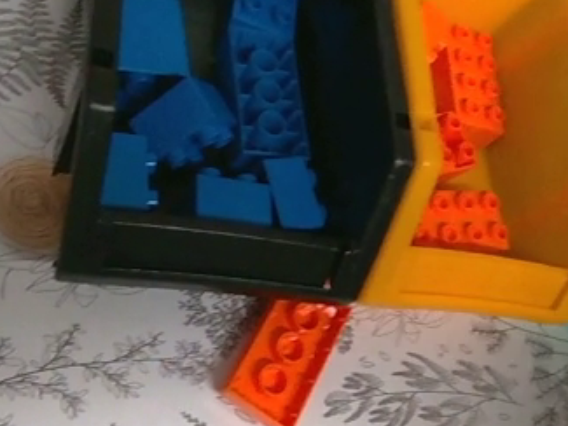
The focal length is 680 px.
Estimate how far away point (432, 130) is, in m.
0.256
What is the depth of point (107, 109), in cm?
20.8
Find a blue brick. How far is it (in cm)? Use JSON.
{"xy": [301, 212], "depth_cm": 27.7}
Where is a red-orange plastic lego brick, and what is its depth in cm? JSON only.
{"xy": [278, 372], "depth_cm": 27.6}
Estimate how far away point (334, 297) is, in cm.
27.2
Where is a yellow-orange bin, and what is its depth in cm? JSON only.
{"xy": [561, 168], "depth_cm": 33.0}
